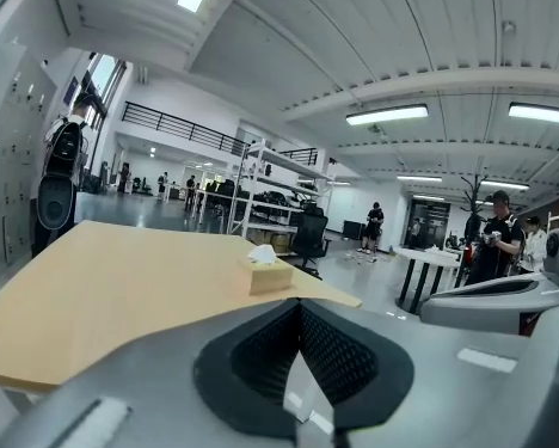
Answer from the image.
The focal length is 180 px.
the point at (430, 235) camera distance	4.79 m.
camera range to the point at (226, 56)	1.85 m.
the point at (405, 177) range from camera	4.31 m.
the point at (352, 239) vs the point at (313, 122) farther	The point at (352, 239).
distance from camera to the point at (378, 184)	5.11 m.
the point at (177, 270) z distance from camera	0.59 m.
